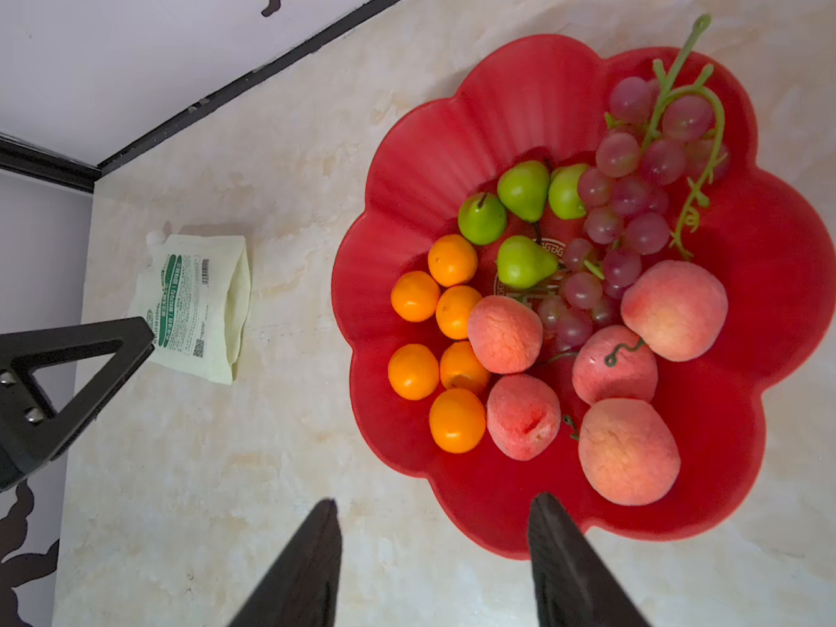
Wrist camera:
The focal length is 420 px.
If the arm picks up objects in order from the right of the image to the left, which does it grab first, the white pouch or the orange ball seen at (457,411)?
the orange ball
In a pixel editor, which arrow, right or left, would you hold to drag a marker placed on the white pouch over to the orange ball?
right
If the true camera distance of the white pouch were mistakenly recorded as the distance of the orange ball, would the recorded value for the orange ball be too high or too low?
too high
